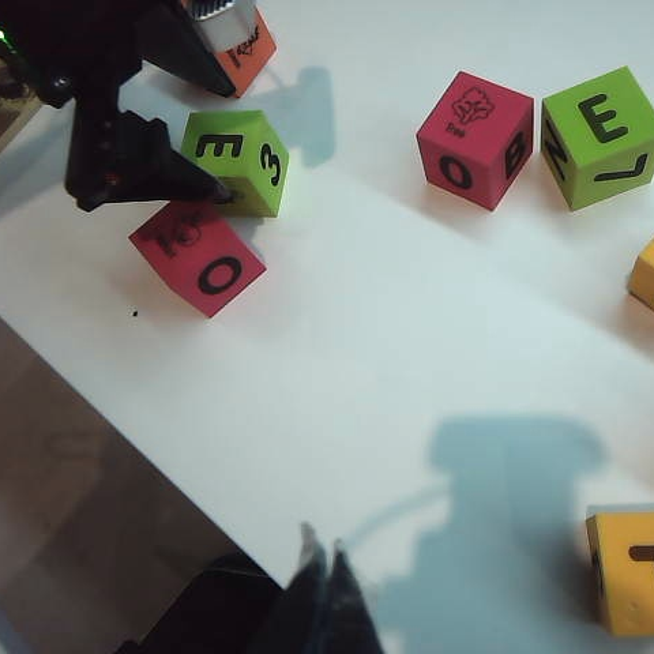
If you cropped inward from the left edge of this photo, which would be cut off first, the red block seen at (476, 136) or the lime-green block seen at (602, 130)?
The red block

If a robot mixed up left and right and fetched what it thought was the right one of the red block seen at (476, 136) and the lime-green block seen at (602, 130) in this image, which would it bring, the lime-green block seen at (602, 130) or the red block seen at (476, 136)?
The red block

